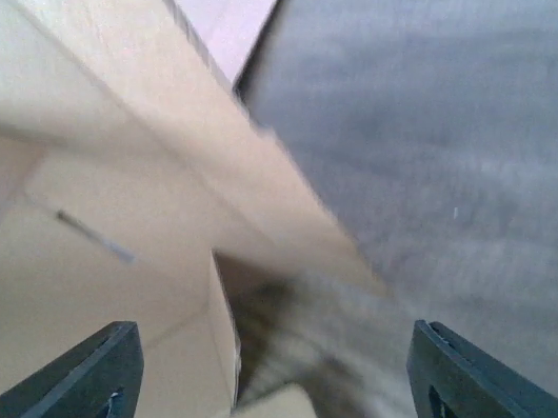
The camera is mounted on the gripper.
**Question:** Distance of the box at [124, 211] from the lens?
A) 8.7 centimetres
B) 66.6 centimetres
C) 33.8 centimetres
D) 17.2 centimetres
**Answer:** D) 17.2 centimetres

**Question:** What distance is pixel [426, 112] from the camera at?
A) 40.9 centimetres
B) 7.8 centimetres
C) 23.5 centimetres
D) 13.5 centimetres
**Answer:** C) 23.5 centimetres

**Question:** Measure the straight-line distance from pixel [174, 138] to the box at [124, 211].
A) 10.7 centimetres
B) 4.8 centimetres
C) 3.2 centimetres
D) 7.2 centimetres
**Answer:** B) 4.8 centimetres

